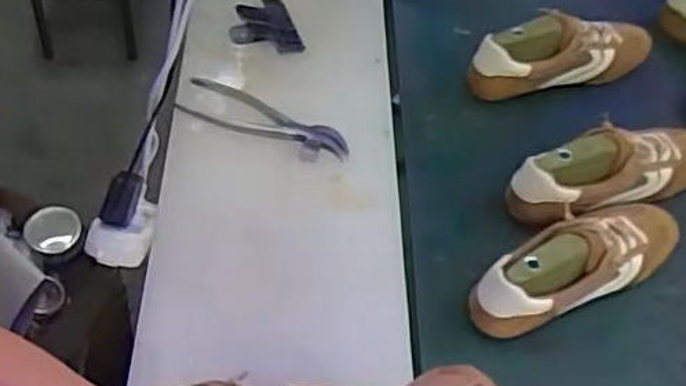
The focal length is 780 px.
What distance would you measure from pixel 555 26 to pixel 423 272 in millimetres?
366

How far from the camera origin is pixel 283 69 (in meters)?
0.913

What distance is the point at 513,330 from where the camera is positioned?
760 mm

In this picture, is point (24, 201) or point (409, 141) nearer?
point (409, 141)

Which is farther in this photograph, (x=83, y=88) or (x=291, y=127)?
(x=83, y=88)

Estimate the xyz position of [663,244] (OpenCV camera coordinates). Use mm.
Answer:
(330, 53, 821)

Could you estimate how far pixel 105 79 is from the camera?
207.2 cm

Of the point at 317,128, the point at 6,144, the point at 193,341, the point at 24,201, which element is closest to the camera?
the point at 193,341

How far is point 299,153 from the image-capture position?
82.9 centimetres

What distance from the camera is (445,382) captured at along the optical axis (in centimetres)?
46.5

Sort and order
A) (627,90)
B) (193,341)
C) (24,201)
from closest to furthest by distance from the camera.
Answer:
(193,341) < (627,90) < (24,201)

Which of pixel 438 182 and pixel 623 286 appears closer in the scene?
pixel 623 286

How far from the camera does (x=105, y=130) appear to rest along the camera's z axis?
6.544 ft

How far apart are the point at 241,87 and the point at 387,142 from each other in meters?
0.179

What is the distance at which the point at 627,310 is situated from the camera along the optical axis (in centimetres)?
80.8

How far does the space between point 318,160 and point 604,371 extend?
13.76 inches

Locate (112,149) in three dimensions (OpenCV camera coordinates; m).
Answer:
(-0.590, -0.111, 1.967)

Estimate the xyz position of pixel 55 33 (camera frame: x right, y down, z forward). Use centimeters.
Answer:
(-78.2, -43.4, 208.8)

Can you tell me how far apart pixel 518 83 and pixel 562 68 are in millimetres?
56

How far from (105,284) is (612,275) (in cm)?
81.1

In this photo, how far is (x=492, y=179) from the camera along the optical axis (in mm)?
881

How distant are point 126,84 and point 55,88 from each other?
200mm

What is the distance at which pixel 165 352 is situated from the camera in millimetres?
750
